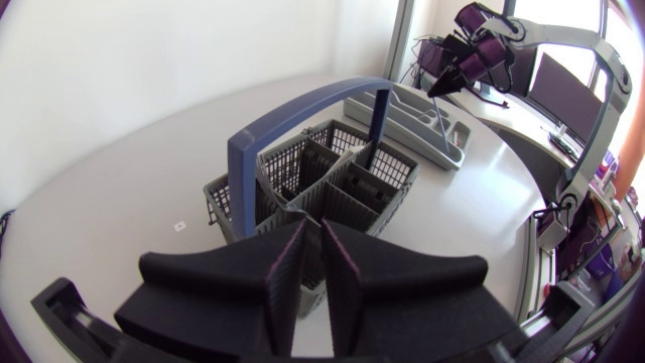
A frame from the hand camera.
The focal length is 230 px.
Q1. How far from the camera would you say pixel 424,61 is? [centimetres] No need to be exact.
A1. Roughly 123 centimetres.

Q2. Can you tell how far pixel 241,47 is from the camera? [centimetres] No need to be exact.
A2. It's 62 centimetres away.

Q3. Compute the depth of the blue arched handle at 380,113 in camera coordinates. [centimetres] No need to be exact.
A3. It's 28 centimetres away.

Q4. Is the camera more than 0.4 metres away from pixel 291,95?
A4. yes

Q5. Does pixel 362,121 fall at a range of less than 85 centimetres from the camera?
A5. yes

